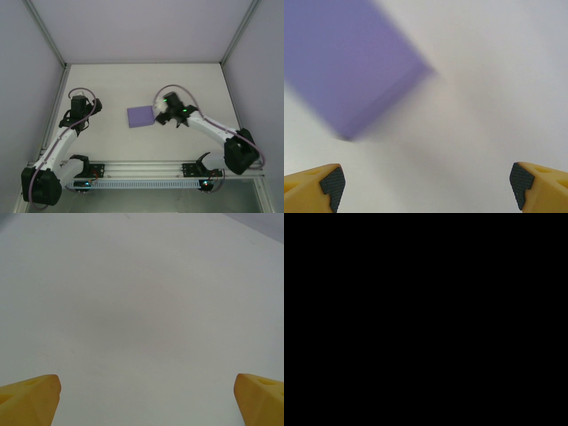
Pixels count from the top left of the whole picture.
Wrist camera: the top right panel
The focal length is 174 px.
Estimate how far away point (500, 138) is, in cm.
23.4
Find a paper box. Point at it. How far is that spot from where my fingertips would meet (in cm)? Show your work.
Where the fingertips would meet: pixel (428, 172), depth ~ 9.4 cm
Paper box: pixel (350, 66), depth ~ 18.6 cm
Ahead = object depth - fingertip depth = 18.6 - 9.4 = 9.2 cm
Right of the fingertips ~ -8.3 cm
Down from the fingertips ~ -7.8 cm
Straight-line distance = sqrt(ahead**2 + right**2 + down**2) = sqrt(9.2**2 + (-8.3)**2 + (-7.8)**2) = 14.6 cm
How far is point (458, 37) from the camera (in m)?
0.234
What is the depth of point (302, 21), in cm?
17.7
